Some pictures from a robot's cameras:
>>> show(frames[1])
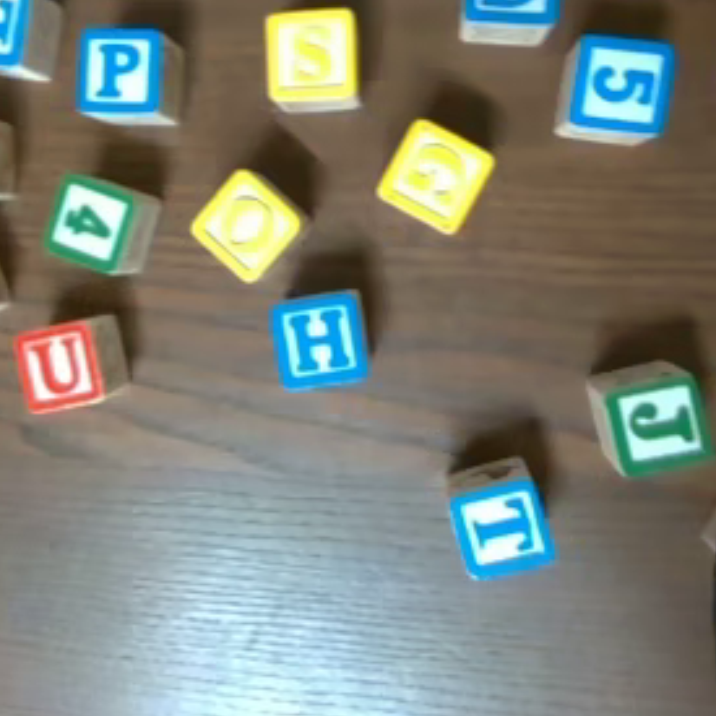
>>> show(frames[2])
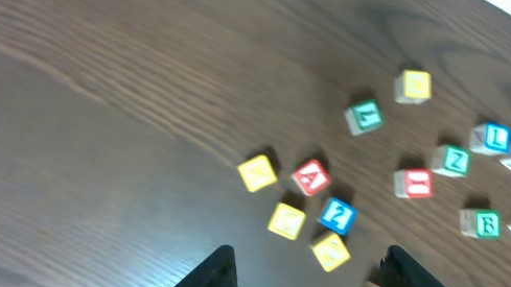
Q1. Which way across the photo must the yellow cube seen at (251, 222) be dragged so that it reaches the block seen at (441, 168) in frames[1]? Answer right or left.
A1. Right.

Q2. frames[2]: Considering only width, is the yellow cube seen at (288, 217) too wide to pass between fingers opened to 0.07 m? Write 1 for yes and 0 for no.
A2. 0

